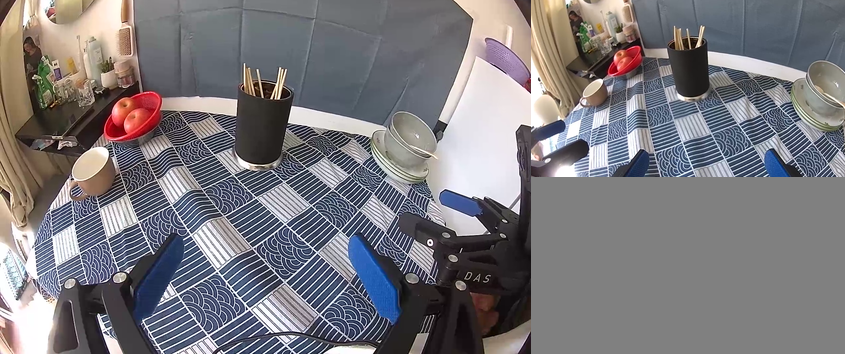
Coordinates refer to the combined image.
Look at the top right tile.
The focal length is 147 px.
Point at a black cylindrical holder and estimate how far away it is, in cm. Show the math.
Location: (690, 70)
Edge pixels: (671, 70), (708, 68)
Size in pixels = √((708 - 671)² + (70 - 68)²) = 37 px
Physical size ≈ 9.8 cm
Depth = focal length × physical size / size in pixels = 147 × 9.8 / 37 = 38.9 cm
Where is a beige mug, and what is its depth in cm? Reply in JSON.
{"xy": [595, 93], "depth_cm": 41.2}
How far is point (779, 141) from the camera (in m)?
0.33
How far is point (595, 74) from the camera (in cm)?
54.9
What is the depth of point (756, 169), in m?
0.29
